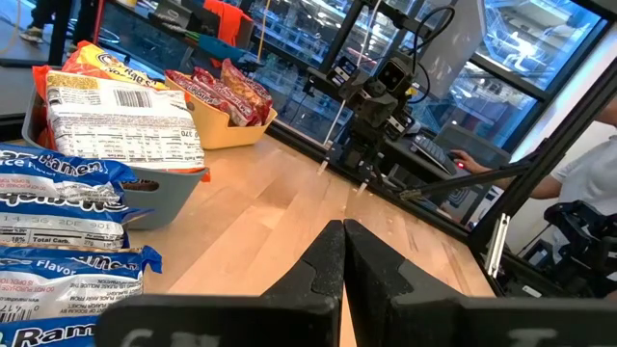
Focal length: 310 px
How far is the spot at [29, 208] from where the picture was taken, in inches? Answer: The spot at [29, 208] sits about 6.4 in away.
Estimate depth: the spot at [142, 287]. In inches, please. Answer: Depth: 7.5 in.
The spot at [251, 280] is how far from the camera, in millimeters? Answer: Roughly 325 mm.
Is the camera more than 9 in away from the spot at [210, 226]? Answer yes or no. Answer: Yes
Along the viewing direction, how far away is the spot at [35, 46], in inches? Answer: 103.2 in or so.
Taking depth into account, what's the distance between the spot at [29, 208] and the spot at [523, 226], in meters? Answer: Roughly 3.906 m in a straight line.
